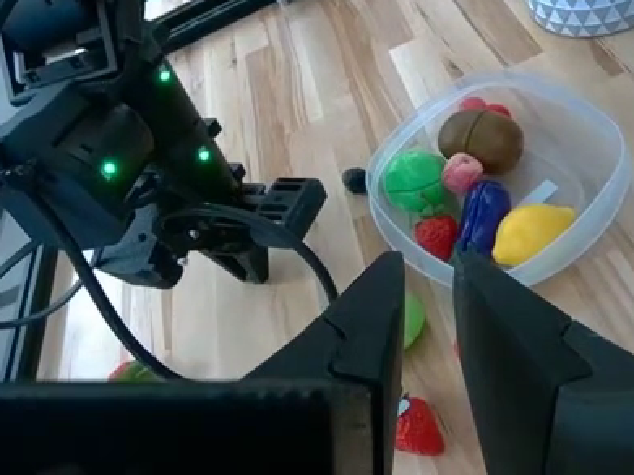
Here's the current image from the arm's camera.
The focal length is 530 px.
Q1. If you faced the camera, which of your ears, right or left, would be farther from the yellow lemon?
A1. right

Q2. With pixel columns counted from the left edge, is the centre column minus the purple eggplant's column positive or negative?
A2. negative

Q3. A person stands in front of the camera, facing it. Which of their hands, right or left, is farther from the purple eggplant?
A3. right

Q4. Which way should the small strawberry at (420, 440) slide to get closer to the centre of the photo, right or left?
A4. left

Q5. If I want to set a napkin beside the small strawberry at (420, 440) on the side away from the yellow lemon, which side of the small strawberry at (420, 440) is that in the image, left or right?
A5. left

